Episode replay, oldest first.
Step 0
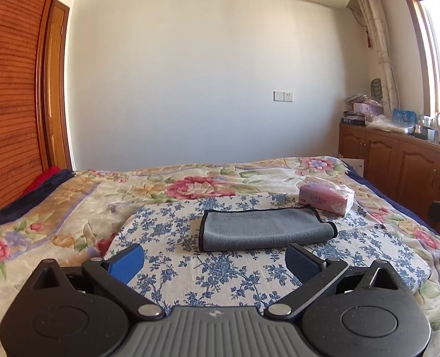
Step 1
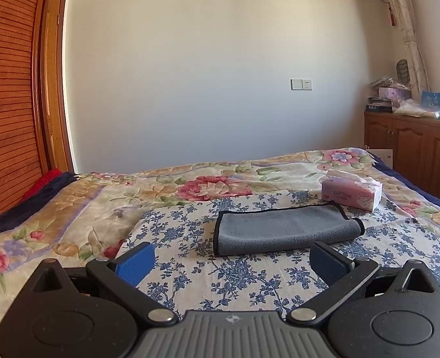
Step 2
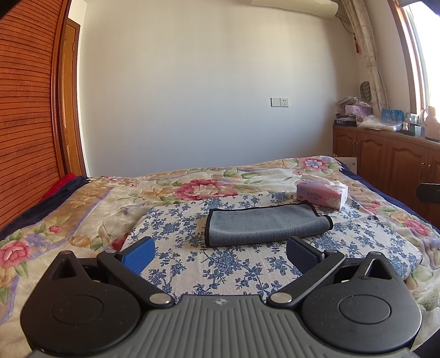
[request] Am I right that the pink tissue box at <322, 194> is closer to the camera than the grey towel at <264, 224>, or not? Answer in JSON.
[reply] {"value": false}
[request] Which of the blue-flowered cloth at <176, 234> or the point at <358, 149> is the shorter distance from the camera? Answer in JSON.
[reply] {"value": "blue-flowered cloth at <176, 234>"}
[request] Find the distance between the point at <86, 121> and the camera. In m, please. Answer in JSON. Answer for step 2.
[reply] {"value_m": 1.62}
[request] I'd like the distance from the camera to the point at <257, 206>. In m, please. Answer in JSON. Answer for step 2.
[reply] {"value_m": 0.63}
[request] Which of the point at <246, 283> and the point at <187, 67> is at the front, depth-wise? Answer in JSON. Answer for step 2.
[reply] {"value": "point at <246, 283>"}
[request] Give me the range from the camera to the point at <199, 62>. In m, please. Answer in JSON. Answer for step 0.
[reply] {"value_m": 1.63}
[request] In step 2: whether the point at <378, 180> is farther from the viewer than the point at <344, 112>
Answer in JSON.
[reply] {"value": false}
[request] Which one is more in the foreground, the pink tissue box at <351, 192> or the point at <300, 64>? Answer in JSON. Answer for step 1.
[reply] {"value": "pink tissue box at <351, 192>"}
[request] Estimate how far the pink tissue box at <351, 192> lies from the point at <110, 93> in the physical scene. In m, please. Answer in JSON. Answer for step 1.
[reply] {"value_m": 1.82}
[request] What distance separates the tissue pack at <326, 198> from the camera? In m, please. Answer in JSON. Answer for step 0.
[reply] {"value_m": 0.57}
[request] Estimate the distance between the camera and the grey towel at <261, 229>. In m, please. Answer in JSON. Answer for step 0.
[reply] {"value_m": 0.48}
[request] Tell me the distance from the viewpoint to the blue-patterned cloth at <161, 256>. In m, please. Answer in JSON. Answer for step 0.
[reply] {"value_m": 0.40}
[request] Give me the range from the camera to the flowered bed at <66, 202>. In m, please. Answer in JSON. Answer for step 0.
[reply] {"value_m": 0.63}
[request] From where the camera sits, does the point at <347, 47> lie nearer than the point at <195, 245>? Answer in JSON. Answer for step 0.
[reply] {"value": false}
